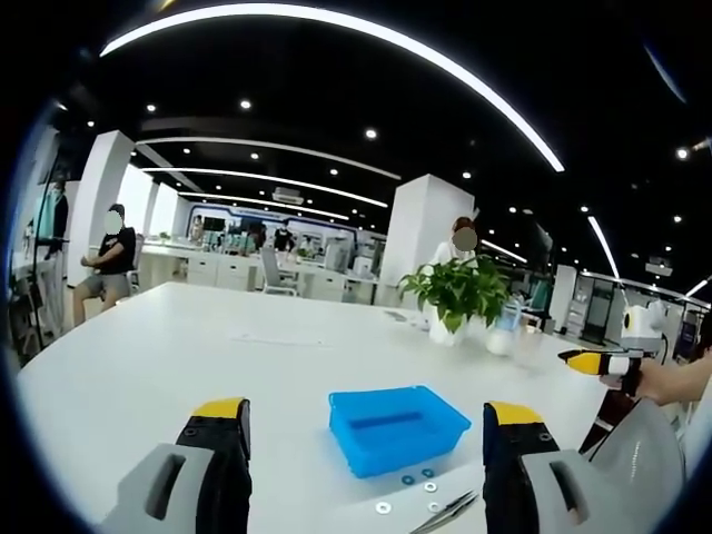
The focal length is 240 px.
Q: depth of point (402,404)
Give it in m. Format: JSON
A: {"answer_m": 0.344}
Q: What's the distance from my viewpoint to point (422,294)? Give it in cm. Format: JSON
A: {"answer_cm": 82.6}
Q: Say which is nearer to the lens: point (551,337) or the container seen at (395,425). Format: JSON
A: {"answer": "container seen at (395,425)"}
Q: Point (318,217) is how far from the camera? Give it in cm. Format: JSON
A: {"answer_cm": 521.5}
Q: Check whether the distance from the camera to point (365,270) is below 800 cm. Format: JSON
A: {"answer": true}
